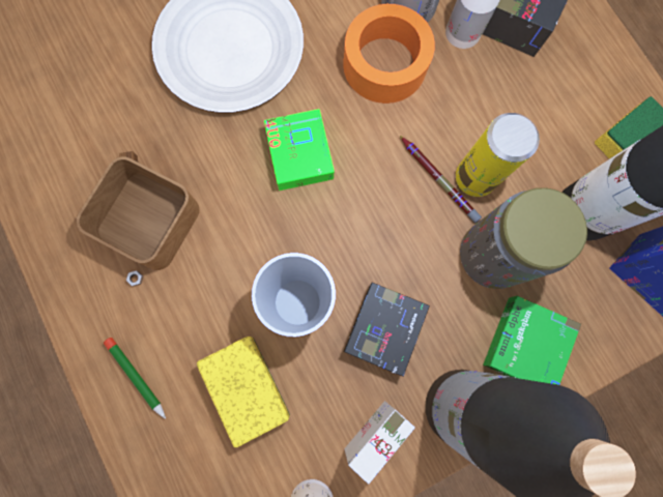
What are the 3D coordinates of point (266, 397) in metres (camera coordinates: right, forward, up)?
(-0.072, 0.575, -0.165)

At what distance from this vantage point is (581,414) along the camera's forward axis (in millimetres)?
356

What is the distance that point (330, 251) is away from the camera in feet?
2.102

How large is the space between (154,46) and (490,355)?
22.31 inches

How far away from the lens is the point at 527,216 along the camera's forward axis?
1.634 feet

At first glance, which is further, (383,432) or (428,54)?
(428,54)

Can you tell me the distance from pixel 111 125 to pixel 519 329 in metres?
0.562

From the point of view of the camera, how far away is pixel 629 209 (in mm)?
531

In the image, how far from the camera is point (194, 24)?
687 millimetres

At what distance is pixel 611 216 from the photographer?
562 mm

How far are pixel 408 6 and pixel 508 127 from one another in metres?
0.231

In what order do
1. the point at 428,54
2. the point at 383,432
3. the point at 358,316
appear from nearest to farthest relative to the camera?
the point at 383,432, the point at 358,316, the point at 428,54

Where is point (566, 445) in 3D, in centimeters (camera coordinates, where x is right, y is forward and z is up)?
(14.7, 33.0, -12.4)

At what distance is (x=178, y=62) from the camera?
672 mm

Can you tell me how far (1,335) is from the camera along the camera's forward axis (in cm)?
145.6

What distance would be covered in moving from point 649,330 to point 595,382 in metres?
0.092

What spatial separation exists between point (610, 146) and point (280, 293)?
1.462 feet

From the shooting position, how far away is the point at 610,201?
21.44 inches

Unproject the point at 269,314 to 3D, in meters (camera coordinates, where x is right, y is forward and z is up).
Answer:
(-0.068, 0.567, -0.072)

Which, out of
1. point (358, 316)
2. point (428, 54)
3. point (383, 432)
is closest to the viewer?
point (383, 432)

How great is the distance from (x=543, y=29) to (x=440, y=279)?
0.329m
